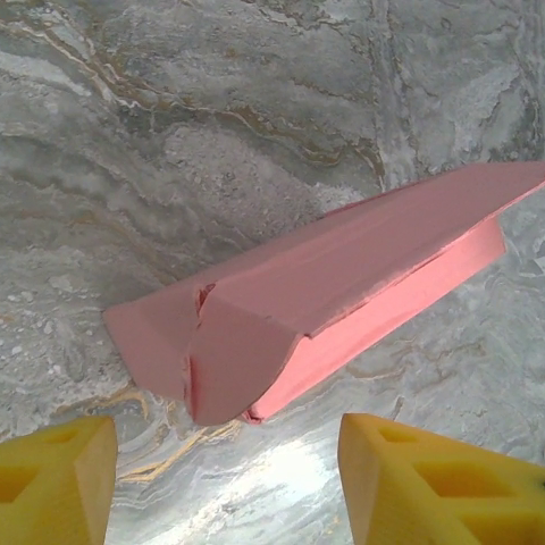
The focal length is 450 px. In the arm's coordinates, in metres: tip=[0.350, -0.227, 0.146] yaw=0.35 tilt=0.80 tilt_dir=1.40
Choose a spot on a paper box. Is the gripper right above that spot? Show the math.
Paper box: at (341, 284)
Spot straight below the gripper: (190, 430)
Offset right in the image: about 0.031 m
Offset up in the image: about 0.036 m
Image right, in the arm's axes = (cos(yaw), sin(yaw)) = (cos(0.35), sin(0.35)) = (0.939, 0.343)
Image up, in the arm's axes = (-sin(yaw), cos(yaw)) = (-0.343, 0.939)
Move = offset right * image right + offset up * image up = 0.031 * (0.939, 0.343) + 0.036 * (-0.343, 0.939) = (0.017, 0.044) m
Target = tip + move = (0.350, -0.227) + (0.017, 0.044) = (0.367, -0.183) m
Length of the move = sqrt(0.017^2 + 0.044^2) = 0.047 m
Lined up (within 0.02 m)? 0.047 >= 0.02, so no
